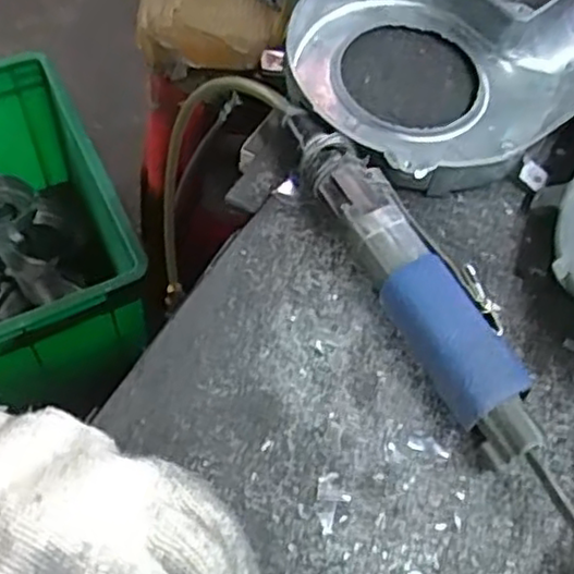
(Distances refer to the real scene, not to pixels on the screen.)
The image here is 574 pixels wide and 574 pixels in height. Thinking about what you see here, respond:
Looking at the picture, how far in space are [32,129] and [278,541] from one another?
99.5 centimetres

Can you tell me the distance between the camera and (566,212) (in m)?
0.375

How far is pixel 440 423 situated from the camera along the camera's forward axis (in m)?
0.333

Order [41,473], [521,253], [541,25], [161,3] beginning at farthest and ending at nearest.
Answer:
[161,3], [541,25], [521,253], [41,473]

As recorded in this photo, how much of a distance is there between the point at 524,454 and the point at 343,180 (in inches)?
5.76

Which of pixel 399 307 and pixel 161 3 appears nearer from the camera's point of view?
pixel 399 307

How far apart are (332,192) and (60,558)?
0.660 ft

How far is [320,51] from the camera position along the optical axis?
1.471 feet

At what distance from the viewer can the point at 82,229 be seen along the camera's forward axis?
121.4 centimetres

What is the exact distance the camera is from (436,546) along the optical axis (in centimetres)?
31.0

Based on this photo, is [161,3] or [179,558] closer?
[179,558]

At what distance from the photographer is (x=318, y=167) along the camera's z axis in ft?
1.219

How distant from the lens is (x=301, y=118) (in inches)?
15.39

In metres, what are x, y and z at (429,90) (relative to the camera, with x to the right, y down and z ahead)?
(0.081, -0.112, 0.433)

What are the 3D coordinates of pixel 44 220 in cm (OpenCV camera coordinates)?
(-37.4, -10.3, 118.0)

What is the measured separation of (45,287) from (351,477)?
86.3 centimetres

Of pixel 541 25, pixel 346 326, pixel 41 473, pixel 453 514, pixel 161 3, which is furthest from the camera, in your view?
pixel 161 3

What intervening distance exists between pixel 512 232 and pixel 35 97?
35.69 inches

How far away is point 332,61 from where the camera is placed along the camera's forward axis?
446 millimetres

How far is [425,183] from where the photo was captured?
0.393m

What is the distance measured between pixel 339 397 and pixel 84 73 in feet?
3.799

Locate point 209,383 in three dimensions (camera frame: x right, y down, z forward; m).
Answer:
(-0.034, 0.042, 0.337)

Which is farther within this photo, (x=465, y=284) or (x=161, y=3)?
(x=161, y=3)
